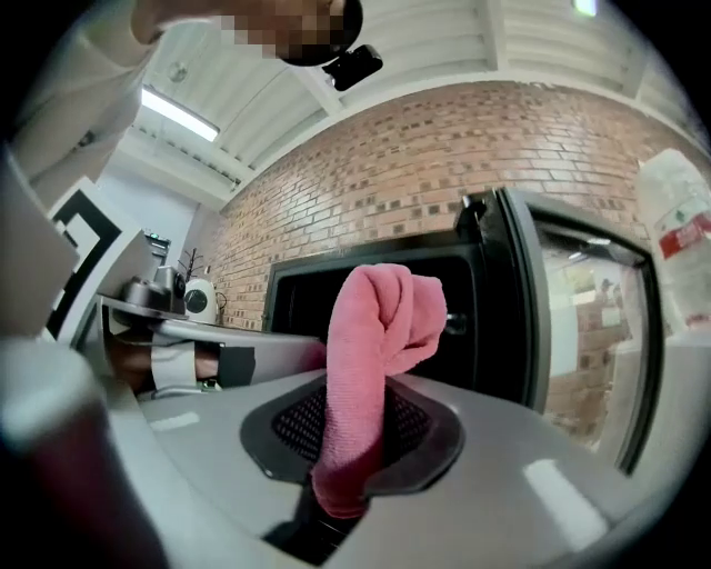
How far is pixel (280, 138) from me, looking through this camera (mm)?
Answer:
about 1491 mm
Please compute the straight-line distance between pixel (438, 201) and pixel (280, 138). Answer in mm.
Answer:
about 2094 mm
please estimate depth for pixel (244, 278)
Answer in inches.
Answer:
about 43.3 in
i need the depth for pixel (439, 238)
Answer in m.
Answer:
about 0.171 m
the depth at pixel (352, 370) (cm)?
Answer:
about 7.3 cm
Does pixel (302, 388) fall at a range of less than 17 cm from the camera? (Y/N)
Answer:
Y
